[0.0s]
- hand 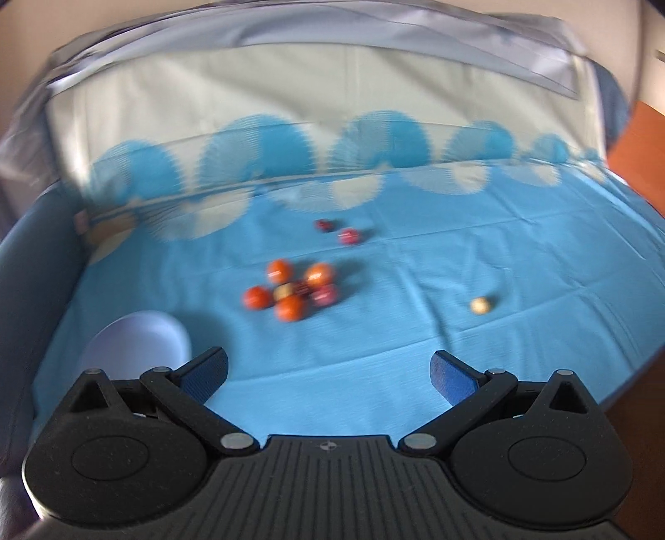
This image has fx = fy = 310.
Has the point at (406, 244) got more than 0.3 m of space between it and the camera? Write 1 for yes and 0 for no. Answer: 1
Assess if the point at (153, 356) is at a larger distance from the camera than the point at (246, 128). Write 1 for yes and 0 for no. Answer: 0
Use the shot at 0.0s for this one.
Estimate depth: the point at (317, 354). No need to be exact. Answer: About 0.42 m.
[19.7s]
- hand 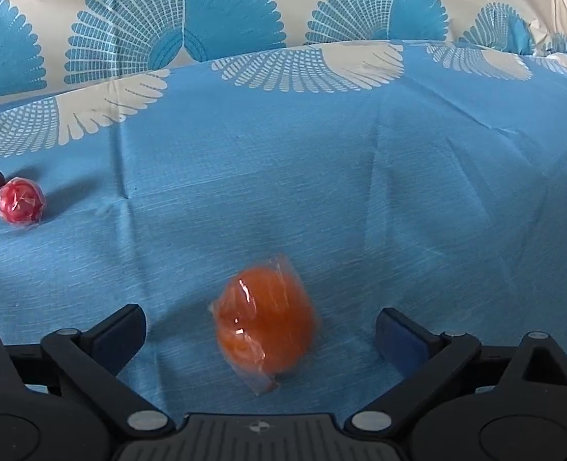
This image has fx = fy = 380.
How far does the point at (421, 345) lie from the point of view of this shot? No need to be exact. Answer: About 0.10 m.
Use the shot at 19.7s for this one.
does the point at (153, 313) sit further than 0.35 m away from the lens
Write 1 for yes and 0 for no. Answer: 0
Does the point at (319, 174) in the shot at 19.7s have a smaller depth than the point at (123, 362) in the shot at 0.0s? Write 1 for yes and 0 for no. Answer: 1
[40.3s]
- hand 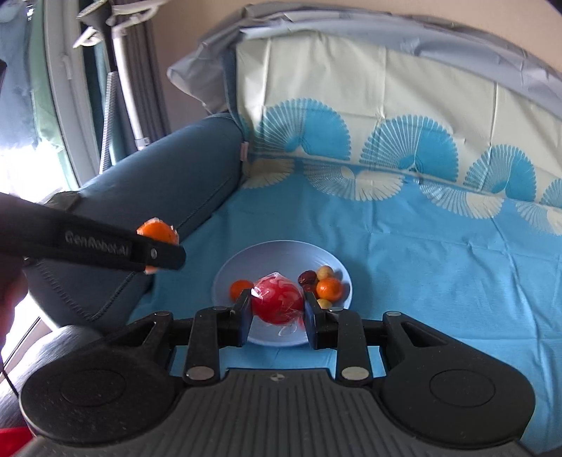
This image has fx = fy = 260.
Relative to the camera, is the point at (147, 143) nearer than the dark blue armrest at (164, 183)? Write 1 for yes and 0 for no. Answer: 0
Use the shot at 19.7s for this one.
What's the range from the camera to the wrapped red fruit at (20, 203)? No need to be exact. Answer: About 0.19 m.
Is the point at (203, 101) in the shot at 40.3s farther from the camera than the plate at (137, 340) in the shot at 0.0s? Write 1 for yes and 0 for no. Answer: 1
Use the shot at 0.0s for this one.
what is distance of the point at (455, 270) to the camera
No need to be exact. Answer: About 0.54 m.
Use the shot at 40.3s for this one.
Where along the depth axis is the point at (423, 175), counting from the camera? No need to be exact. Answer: About 0.60 m.
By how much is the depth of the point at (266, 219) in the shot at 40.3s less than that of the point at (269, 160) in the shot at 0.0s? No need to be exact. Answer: 0.11 m.
